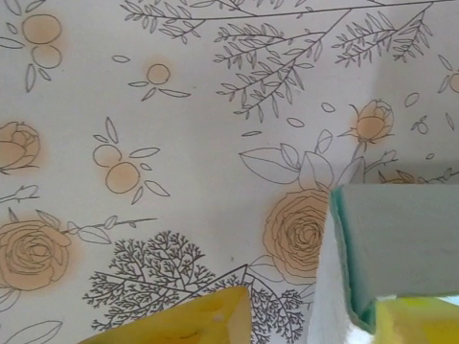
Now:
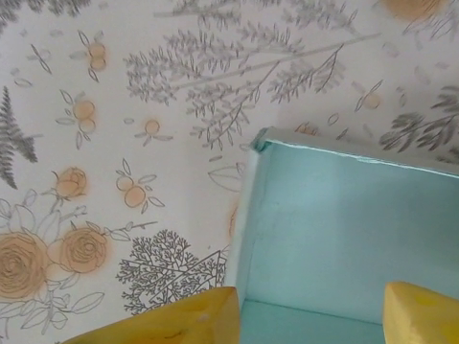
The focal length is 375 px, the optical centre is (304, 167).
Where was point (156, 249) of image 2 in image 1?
[152, 259]
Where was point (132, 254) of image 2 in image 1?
[113, 264]
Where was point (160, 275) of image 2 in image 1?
[155, 296]
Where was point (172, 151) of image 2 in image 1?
[186, 115]
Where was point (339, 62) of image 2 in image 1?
[426, 25]
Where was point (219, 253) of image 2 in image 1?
[246, 268]
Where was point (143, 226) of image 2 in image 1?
[133, 224]
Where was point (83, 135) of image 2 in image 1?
[39, 71]
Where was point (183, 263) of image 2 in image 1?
[192, 281]
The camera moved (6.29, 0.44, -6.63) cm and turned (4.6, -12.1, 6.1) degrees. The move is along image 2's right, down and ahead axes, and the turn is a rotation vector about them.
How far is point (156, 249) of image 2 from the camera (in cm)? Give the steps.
Same point in image 1: (152, 259)
Lens distortion: small
Without the rotation = (152, 259) rotated by (-4.6, 12.1, -6.1) degrees = (247, 297)
Shift in x = 247 - 156 = 91 px
Pixels from centre = 247 - 304 = -57 px
Depth = (focal length × move right - pixels from centre × move ahead) / shift = (375 × 6.29 - (-57) × (-6.63)) / 91 = (2358.75 - 377.91) / 91 = 1980.84 / 91 = 21.8 cm
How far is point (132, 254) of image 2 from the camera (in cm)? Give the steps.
Same point in image 1: (113, 264)
Lens distortion: small
Without the rotation = (113, 264) rotated by (-4.6, 12.1, -6.1) degrees = (213, 303)
Shift in x = 213 - 132 = 81 px
Pixels from centre = 213 - 304 = -91 px
Depth = (focal length × move right - pixels from centre × move ahead) / shift = (375 × 6.29 - (-91) × (-6.63)) / 81 = (2358.75 - 603.33) / 81 = 1755.42 / 81 = 21.7 cm
